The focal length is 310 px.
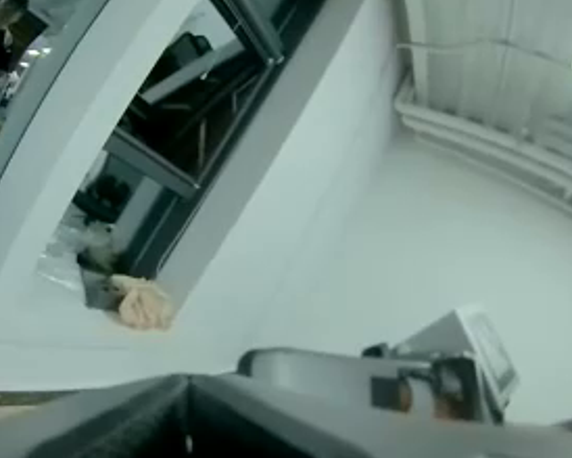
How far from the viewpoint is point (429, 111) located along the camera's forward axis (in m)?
2.383

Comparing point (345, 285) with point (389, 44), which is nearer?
point (389, 44)

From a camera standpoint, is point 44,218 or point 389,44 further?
point 389,44

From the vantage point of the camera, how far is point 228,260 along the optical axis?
141.3 cm

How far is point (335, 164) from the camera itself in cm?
191.7

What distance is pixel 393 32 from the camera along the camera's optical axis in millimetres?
1893

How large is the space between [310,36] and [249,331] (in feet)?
5.851

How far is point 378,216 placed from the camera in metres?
2.633

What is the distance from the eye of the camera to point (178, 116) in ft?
5.060

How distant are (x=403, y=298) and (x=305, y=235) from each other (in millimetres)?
992

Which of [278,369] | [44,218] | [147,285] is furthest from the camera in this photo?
[147,285]

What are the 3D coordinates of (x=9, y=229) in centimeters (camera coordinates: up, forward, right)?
(-0.5, 58.5, -68.5)

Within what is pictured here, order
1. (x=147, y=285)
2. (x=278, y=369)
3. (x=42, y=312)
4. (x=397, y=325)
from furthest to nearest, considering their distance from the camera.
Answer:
1. (x=397, y=325)
2. (x=147, y=285)
3. (x=42, y=312)
4. (x=278, y=369)

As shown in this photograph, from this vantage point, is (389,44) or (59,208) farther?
(389,44)

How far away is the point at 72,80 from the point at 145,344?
104.3 cm

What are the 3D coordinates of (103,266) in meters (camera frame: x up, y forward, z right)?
(-0.189, 1.299, -0.844)

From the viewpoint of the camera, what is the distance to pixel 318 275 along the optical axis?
2.596m

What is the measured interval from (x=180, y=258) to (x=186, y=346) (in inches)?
19.21

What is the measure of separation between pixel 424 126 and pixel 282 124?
5.234 feet

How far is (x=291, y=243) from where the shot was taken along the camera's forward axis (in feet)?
6.290

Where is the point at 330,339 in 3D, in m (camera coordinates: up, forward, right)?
(-0.840, 2.448, 0.366)

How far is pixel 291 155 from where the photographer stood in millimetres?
1456

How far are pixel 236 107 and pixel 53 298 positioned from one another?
1165 mm
